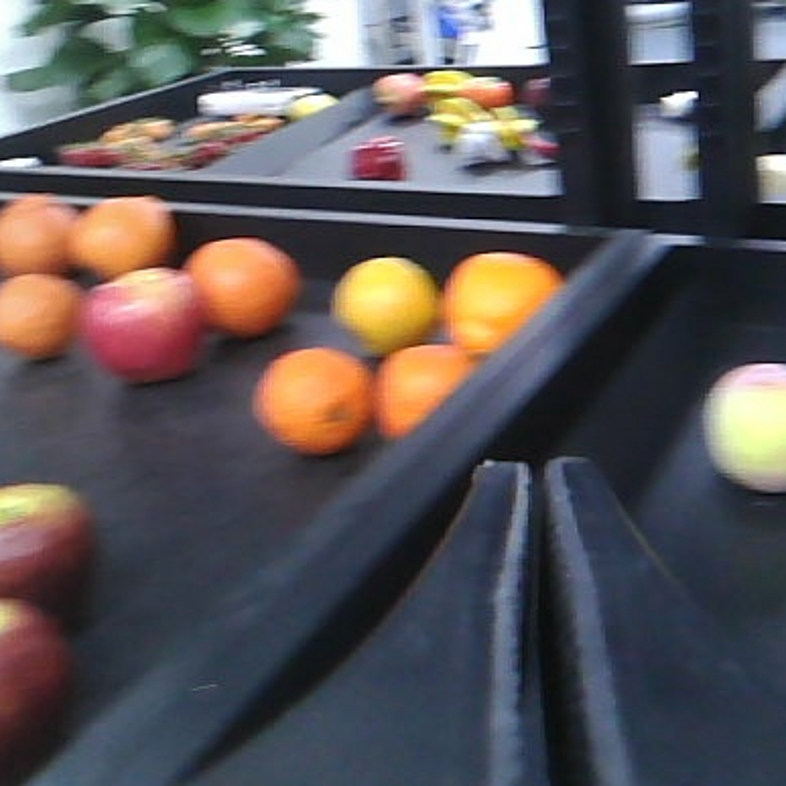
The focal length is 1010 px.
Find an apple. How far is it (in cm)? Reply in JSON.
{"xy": [143, 321], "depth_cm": 80.8}
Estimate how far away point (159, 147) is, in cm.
167.4
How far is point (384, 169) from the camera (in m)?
1.30
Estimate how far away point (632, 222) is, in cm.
94.5
